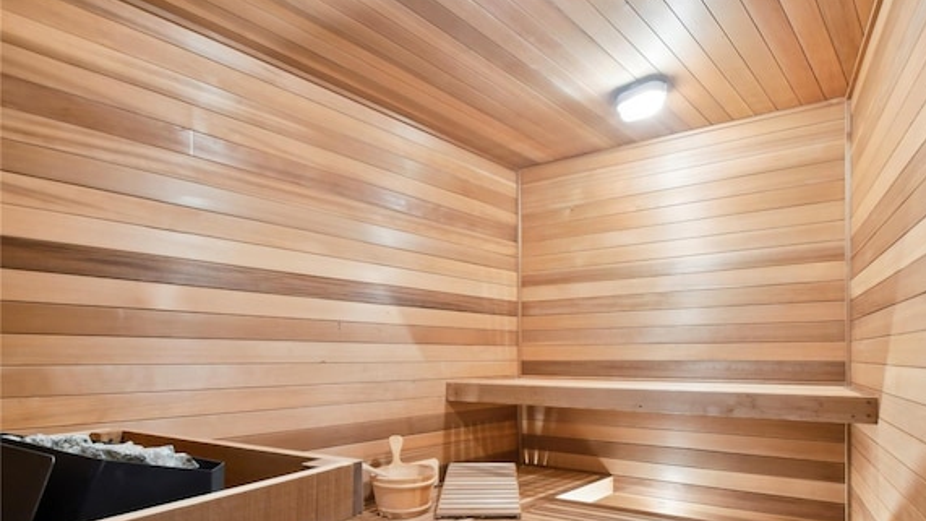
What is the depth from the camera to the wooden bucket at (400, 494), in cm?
206.2
